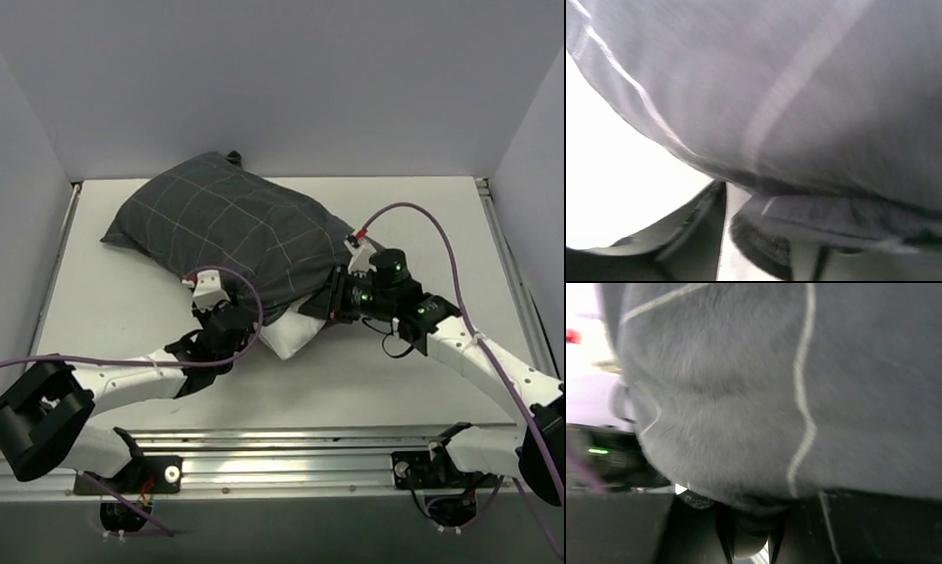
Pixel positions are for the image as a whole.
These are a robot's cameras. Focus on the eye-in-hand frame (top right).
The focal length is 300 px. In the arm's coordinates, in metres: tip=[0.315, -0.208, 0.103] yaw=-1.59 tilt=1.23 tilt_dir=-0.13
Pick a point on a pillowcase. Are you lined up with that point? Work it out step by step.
Pillowcase: at (830, 77)
Where the gripper would land if lowered straight down: (757, 183)
Offset right in the image ≈ 0.002 m
Offset up in the image ≈ 0.016 m
Image right, in the arm's axes = (cos(yaw), sin(yaw)) = (cos(-1.59), sin(-1.59)) = (-0.019, -1.000)
Image up, in the arm's axes = (-sin(yaw), cos(yaw)) = (1.000, -0.019)
Move = offset right * image right + offset up * image up = 0.002 * (-0.019, -1.000) + 0.016 * (1.000, -0.019) = (0.016, -0.002) m
Target = tip + move = (0.315, -0.208) + (0.016, -0.002) = (0.331, -0.210) m
Distance to move = sqrt(0.016^2 + (-0.002)^2) = 0.016 m
Lined up (within 0.02 m)? 0.016 < 0.02, so yes
